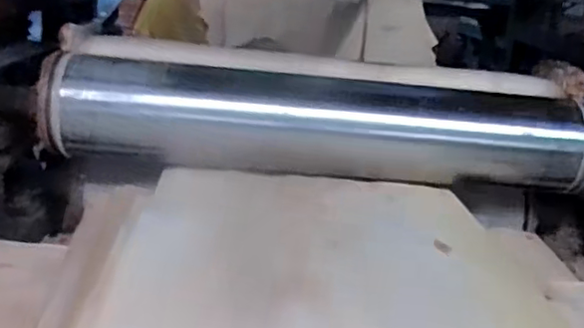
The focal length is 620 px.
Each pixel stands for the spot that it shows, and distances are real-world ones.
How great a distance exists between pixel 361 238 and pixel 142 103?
0.57 m

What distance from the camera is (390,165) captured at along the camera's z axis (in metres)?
1.36

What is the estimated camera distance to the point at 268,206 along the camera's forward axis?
1.08m

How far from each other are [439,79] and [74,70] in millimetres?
760

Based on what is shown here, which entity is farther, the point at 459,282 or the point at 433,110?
the point at 433,110

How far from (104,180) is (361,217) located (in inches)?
28.97

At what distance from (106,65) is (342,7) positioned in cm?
106.1

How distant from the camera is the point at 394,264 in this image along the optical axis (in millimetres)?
955

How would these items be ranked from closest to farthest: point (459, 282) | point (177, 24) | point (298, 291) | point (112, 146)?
point (298, 291) → point (459, 282) → point (112, 146) → point (177, 24)

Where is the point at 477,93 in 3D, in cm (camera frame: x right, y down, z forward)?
(39.9, -15.2, 131.4)

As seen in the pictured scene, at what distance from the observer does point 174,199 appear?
1.13m

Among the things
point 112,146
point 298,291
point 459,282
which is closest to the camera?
point 298,291

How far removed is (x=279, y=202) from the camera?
1089 millimetres

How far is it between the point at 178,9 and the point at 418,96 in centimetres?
151.9

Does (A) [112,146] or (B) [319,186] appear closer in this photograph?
(B) [319,186]

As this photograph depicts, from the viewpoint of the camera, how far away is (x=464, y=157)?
1.33 meters

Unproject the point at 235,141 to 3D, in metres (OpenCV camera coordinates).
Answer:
(-0.124, -0.050, 1.366)

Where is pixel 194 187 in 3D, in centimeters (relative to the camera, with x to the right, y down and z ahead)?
(-18.6, 4.6, 118.8)

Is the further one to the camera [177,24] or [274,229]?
[177,24]

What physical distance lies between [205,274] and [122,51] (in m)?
0.66

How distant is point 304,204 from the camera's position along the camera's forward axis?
1087 millimetres

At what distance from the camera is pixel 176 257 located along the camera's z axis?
93.1 centimetres

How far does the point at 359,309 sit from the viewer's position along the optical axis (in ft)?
2.67
